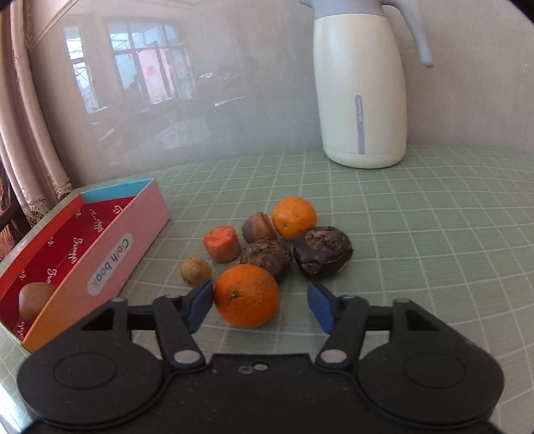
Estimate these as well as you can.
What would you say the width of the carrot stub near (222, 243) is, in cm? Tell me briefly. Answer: Measured across, the carrot stub near (222, 243) comes to 3.0 centimeters.
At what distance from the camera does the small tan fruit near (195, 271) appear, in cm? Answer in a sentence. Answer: The estimated depth of the small tan fruit near (195, 271) from the camera is 18.8 centimeters.
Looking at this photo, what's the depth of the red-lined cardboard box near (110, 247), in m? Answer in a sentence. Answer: The depth of the red-lined cardboard box near (110, 247) is 0.203 meters.
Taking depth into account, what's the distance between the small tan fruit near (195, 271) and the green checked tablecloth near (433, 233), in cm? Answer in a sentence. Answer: The vector from the small tan fruit near (195, 271) to the green checked tablecloth near (433, 233) has a length of 21.6 centimeters.
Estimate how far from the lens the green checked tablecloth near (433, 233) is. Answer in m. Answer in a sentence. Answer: The green checked tablecloth near (433, 233) appears at a camera distance of 0.193 meters.
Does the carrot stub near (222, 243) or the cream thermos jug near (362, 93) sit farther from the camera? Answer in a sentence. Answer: Seen from the camera, of the carrot stub near (222, 243) and the cream thermos jug near (362, 93) the further one is the cream thermos jug.
